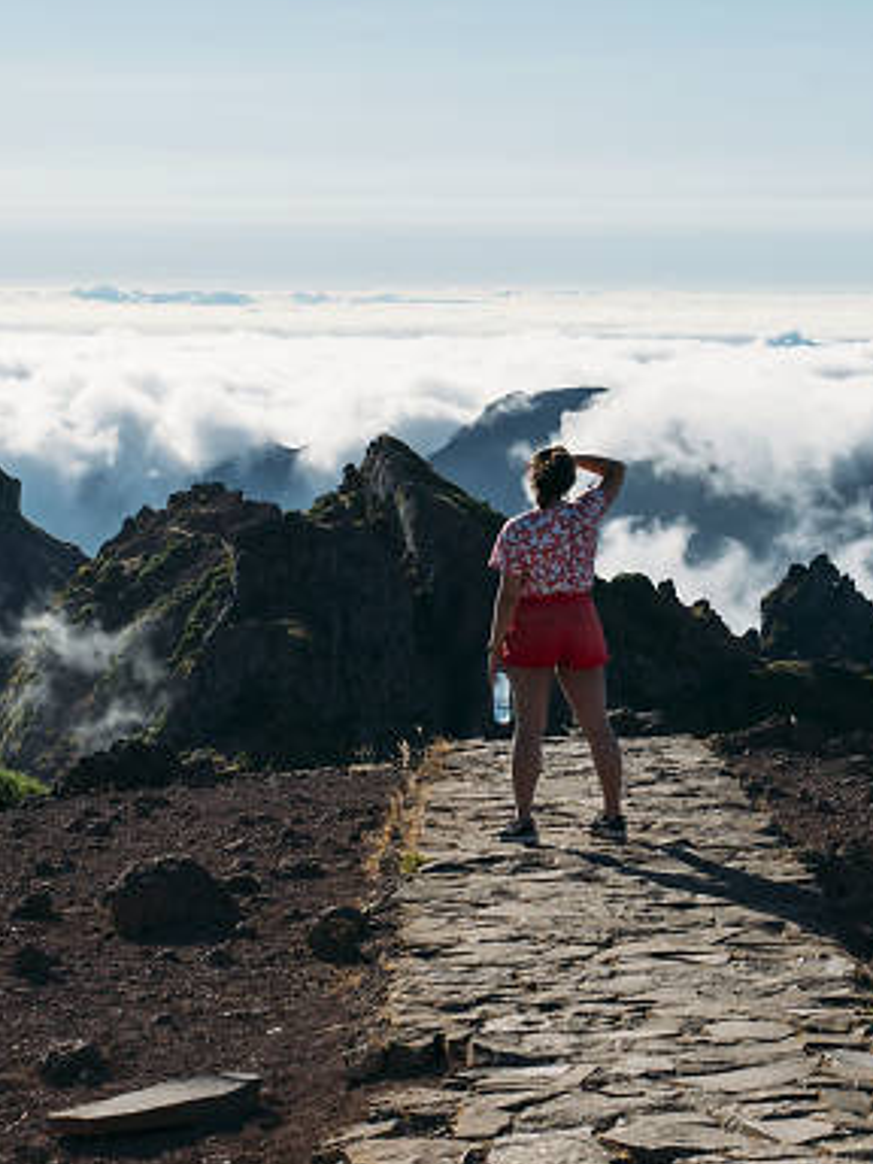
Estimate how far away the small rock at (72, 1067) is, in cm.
827.3
